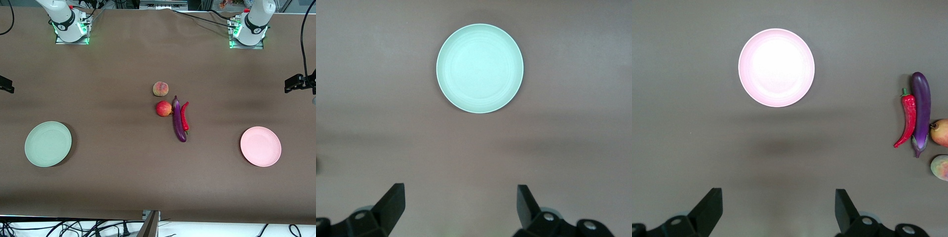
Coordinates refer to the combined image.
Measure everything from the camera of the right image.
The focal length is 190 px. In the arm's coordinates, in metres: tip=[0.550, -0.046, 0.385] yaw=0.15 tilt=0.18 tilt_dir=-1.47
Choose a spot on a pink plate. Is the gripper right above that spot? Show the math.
Pink plate: pixel (777, 68)
Going straight down, the gripper lands at: (788, 106)
Error right in the picture: about -0.029 m
Error up in the picture: about 0.107 m
Picture right, in the arm's axes = (cos(yaw), sin(yaw)) = (cos(0.15), sin(0.15)) = (0.989, 0.149)
Picture up, in the arm's axes = (-sin(yaw), cos(yaw)) = (-0.149, 0.989)
Move = error right * picture right + error up * picture up = -0.029 * (0.989, 0.149) + 0.107 * (-0.149, 0.989) = (-0.045, 0.102) m
New position = tip + move = (0.550, -0.046) + (-0.045, 0.102) = (0.505, 0.056) m
Distance to move = sqrt((-0.045)^2 + 0.102^2) = 0.111 m
Lined up (within 0.02 m)? 0.111 >= 0.02, so no
